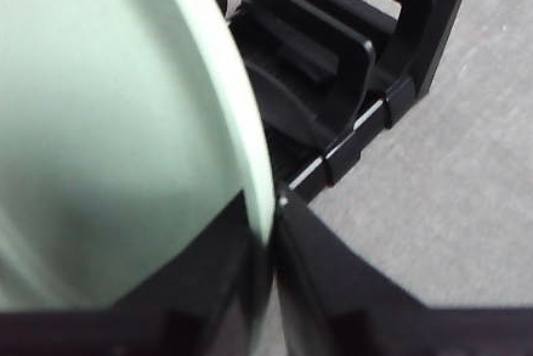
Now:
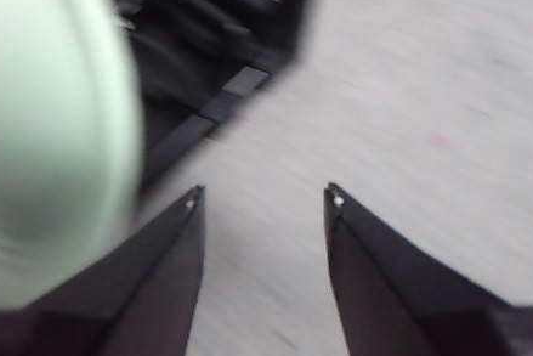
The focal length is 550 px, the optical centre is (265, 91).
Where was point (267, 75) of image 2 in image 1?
[391, 108]
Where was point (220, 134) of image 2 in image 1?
[338, 180]
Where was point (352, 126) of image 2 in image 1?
[503, 175]
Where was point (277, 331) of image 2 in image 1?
out of view
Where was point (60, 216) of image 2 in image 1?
hidden
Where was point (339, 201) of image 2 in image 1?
on the gripper
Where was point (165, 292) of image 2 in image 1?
on the gripper
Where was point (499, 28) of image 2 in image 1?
out of view
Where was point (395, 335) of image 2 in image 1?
on the gripper
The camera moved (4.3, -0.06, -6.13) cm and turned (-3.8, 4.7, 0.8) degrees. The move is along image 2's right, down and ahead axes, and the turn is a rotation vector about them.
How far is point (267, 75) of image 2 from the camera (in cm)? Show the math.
In image 1: (391, 108)
Lens distortion: small
Without the rotation = (391, 108) rotated by (3.8, -4.7, -0.8) degrees = (344, 70)
Shift in x = 344 - 267 = 77 px
Pixels from centre = 344 - 265 = 79 px
Depth = (focal length × move right - pixels from centre × move ahead) / shift = (550 × 4.3 - 79 × (-6.13)) / 77 = (2365 - (-484.27)) / 77 = 2849.27 / 77 = 37.0 cm
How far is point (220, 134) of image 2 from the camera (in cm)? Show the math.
In image 1: (338, 180)
Lens distortion: small
Without the rotation = (338, 180) rotated by (3.8, -4.7, -0.8) degrees = (293, 142)
Shift in x = 293 - 220 = 73 px
Pixels from centre = 293 - 265 = 28 px
Depth = (focal length × move right - pixels from centre × move ahead) / shift = (550 × 4.3 - 28 × (-6.13)) / 73 = (2365 - (-171.64)) / 73 = 2536.64 / 73 = 34.7 cm
